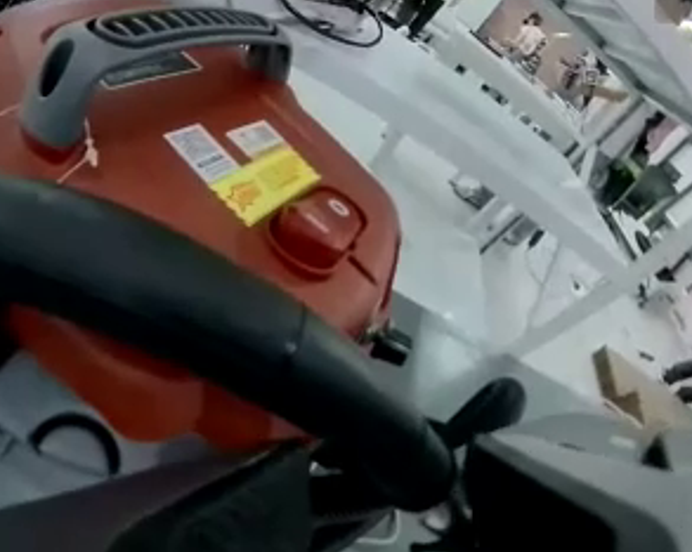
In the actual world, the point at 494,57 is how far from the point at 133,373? 135.3cm
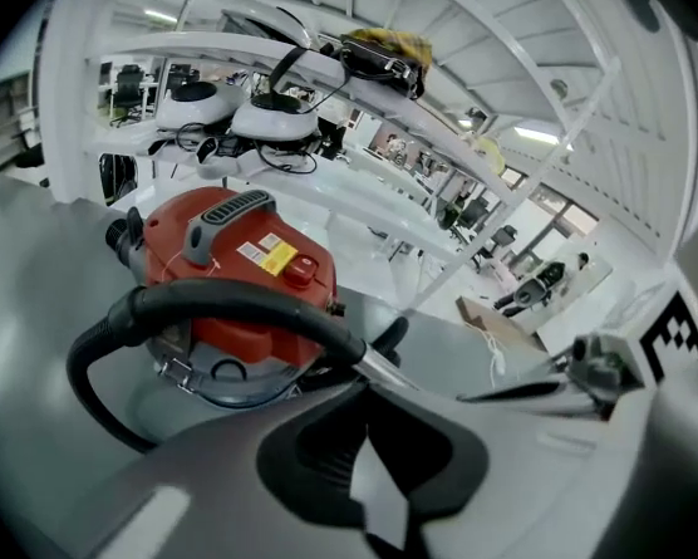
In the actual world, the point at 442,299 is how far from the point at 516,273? 291.8cm
